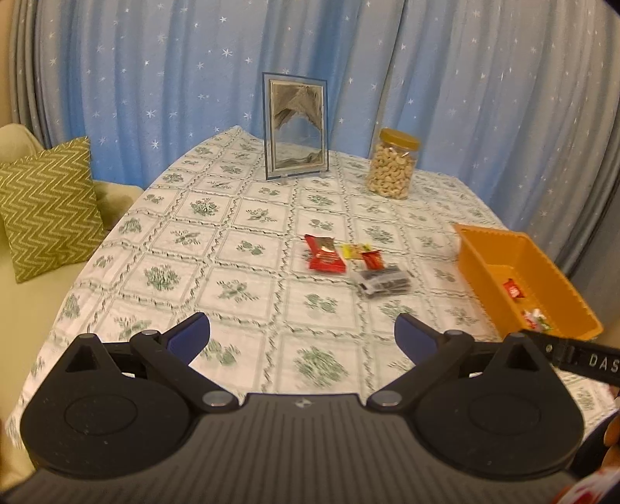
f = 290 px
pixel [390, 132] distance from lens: 23in.
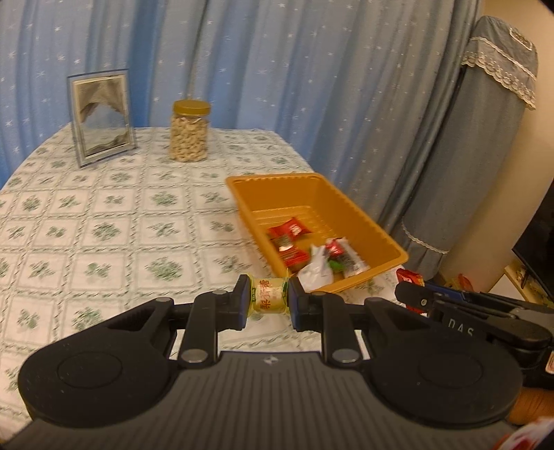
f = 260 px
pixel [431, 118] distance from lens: 43in.
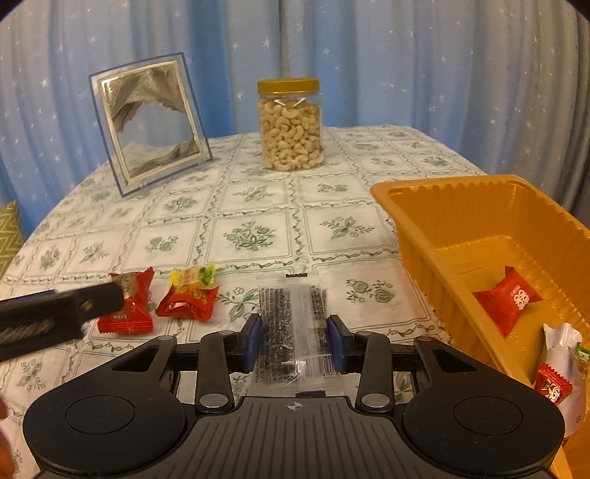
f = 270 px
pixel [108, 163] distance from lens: 21in.
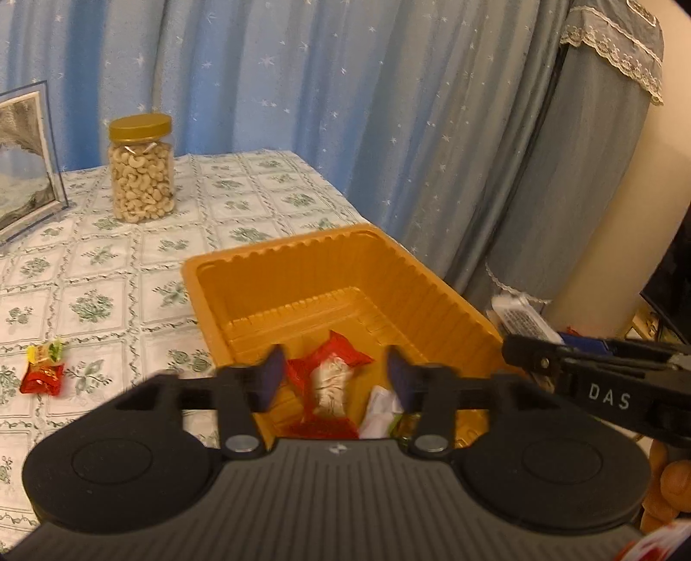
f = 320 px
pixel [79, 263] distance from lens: 12in.
